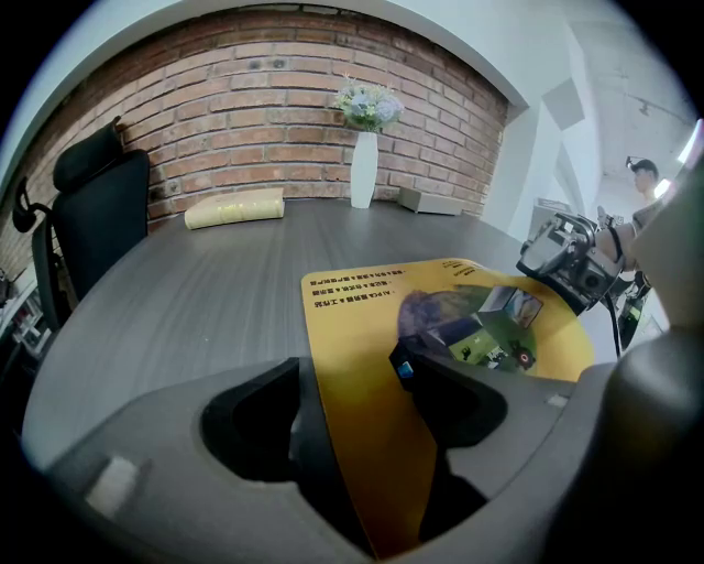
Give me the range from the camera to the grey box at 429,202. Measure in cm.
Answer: 50.1
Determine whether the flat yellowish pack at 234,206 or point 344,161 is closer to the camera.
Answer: flat yellowish pack at 234,206
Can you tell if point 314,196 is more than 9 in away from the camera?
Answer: yes
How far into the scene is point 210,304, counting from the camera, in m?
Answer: 0.137
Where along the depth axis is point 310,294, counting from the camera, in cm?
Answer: 16.3
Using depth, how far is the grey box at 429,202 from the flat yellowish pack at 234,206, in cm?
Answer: 55.7
